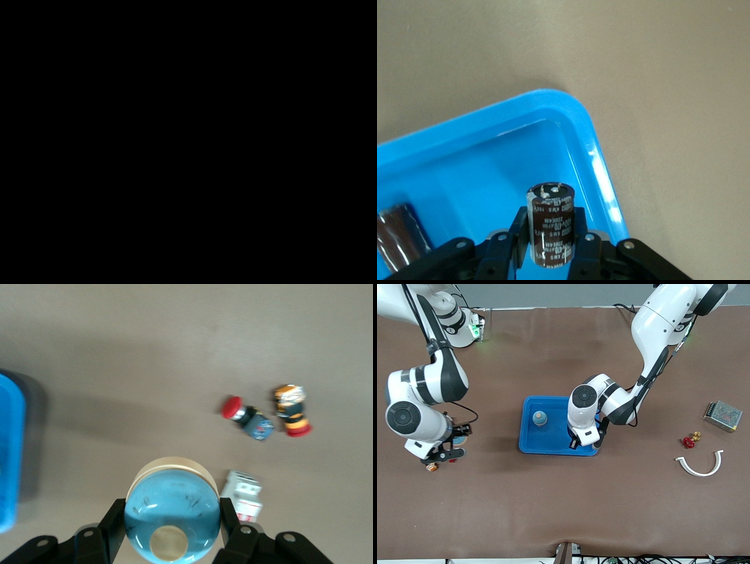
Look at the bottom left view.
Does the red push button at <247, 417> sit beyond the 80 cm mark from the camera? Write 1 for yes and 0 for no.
0
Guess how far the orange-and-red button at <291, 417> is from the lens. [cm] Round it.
34 cm
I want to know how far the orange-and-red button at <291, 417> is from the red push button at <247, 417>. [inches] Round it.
3 in
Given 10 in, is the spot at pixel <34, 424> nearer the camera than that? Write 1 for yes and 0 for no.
0
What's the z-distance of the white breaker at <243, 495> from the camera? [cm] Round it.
35 cm
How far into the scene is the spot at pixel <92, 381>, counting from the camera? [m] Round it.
0.33 m
